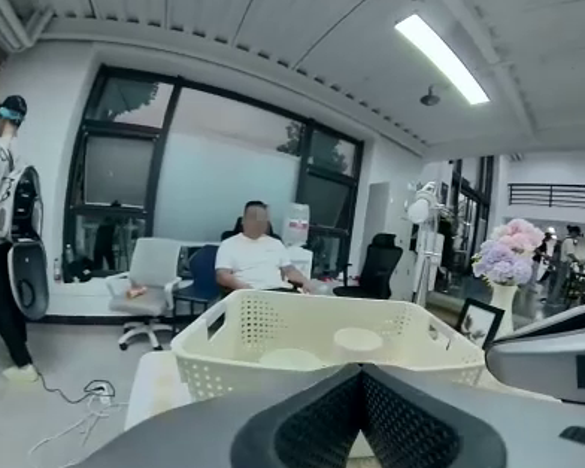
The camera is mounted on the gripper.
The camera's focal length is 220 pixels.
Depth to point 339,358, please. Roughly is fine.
roughly 0.3m
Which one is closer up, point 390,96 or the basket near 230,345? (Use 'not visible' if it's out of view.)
the basket near 230,345
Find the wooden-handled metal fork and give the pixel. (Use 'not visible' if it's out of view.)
not visible
